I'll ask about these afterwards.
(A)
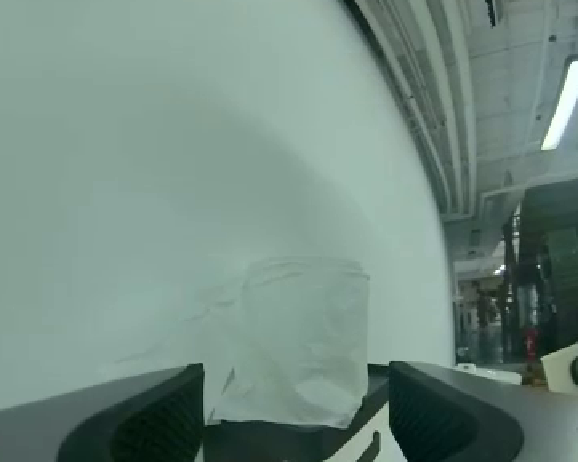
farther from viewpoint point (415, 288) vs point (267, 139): Point (415, 288)
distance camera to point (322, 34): 0.546 m
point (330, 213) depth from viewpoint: 0.343 m
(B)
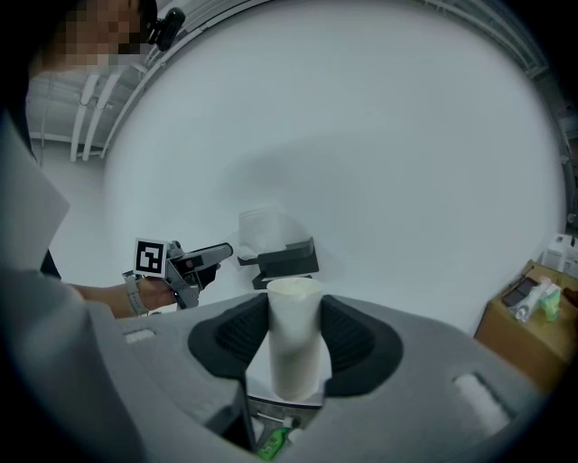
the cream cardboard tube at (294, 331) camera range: 0.094 m
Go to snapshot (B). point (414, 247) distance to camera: 0.287 m
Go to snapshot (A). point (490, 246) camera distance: 3.679 m
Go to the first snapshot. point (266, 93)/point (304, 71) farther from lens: Point (304, 71)
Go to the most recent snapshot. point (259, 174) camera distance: 0.348 m
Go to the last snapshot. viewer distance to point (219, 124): 0.355 m
